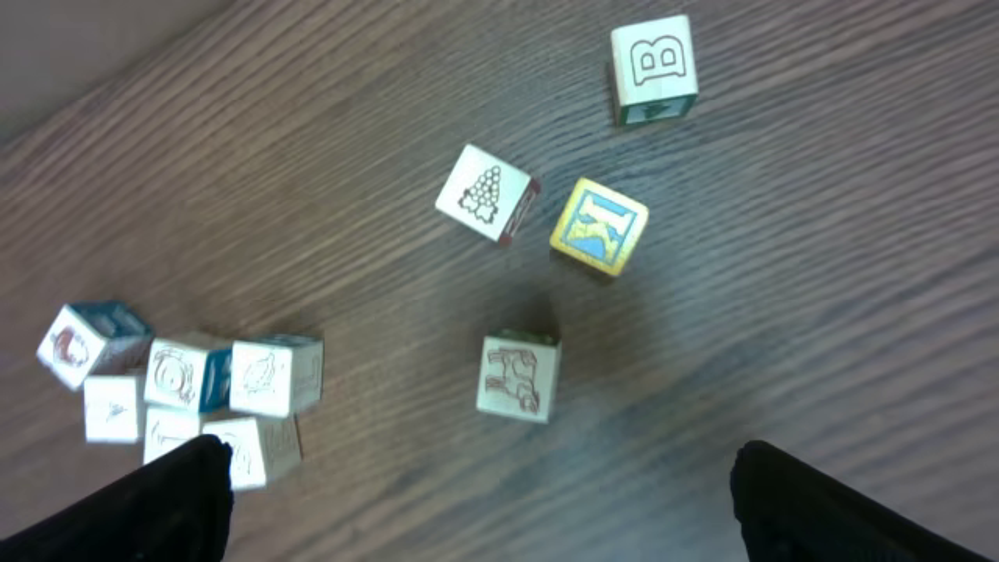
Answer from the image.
If the robot's rightward approach in the camera view was meant to end in line with the cow-picture cube near x=99, y=336, which error did it make, stopped short or overshot?
Answer:
overshot
Which is horizontally closer to the right edge of the image, the cow-picture cube near x=99, y=336 or the yellow block near x=601, y=220?
Answer:
the yellow block
After a quarter turn clockwise of the image, which of the yellow block near x=601, y=220 or the cow-picture cube near x=99, y=336 lies closer to the right edge?
Answer:
the yellow block
